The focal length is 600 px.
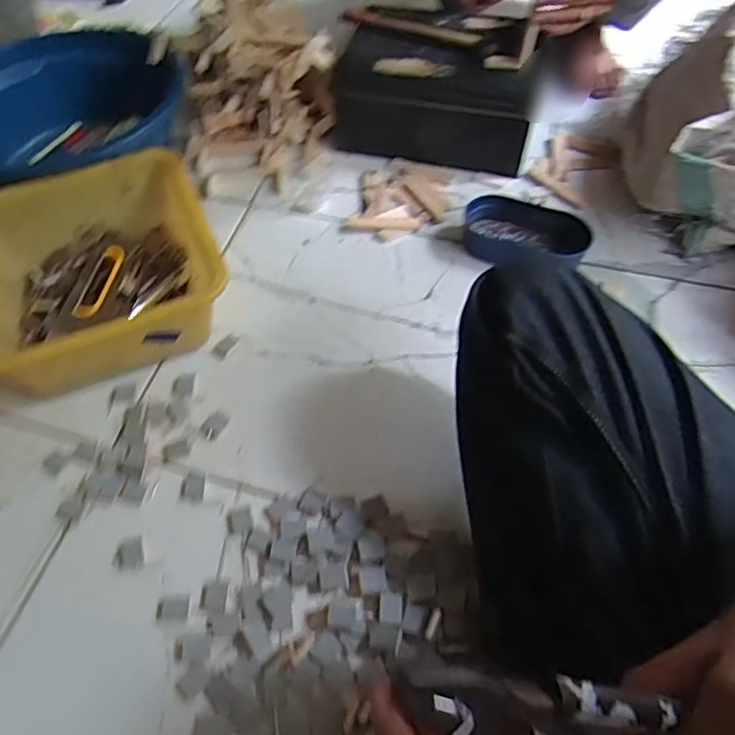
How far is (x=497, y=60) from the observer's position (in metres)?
0.797

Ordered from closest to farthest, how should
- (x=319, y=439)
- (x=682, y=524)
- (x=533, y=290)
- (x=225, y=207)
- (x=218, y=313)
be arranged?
(x=682, y=524) < (x=533, y=290) < (x=319, y=439) < (x=218, y=313) < (x=225, y=207)

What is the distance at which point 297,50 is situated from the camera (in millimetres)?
800

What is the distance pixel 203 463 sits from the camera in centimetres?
61.8

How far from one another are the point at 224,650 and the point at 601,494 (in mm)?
333

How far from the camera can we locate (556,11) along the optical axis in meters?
0.727

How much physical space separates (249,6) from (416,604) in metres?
0.794

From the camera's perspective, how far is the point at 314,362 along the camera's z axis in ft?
2.269

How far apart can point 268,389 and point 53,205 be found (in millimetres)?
348

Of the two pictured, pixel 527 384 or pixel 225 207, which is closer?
pixel 527 384

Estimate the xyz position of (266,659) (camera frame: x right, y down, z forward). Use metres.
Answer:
(-0.087, 0.242, 0.521)

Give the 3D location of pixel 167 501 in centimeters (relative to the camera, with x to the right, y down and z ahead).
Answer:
(-19.9, 13.0, 59.4)

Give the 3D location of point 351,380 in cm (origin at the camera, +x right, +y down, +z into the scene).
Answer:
(-2.0, 1.3, 68.3)

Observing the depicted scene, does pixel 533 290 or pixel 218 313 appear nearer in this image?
pixel 533 290

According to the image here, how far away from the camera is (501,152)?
0.844 m

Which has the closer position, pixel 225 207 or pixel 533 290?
pixel 533 290

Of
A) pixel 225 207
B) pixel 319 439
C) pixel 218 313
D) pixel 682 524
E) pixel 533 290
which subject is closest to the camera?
pixel 682 524

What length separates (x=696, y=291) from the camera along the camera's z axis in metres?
0.757

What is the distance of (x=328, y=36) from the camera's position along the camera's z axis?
83.4cm

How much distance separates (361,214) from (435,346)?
0.234 metres

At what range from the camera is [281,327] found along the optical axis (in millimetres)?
714

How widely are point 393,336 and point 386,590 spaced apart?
286 mm

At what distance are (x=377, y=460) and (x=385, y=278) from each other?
0.246 m
